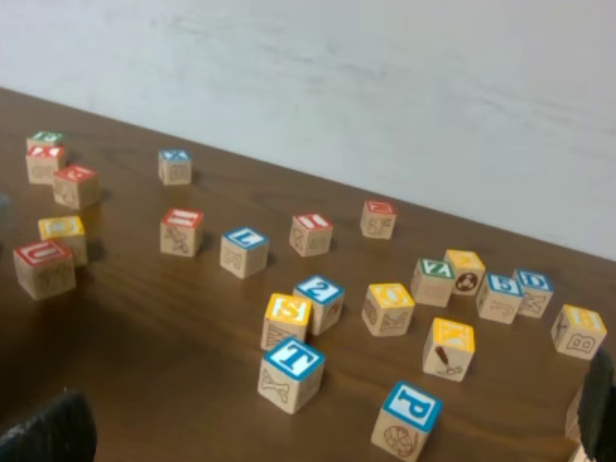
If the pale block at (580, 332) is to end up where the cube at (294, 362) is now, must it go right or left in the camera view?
left

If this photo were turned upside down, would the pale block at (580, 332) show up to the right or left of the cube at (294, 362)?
left

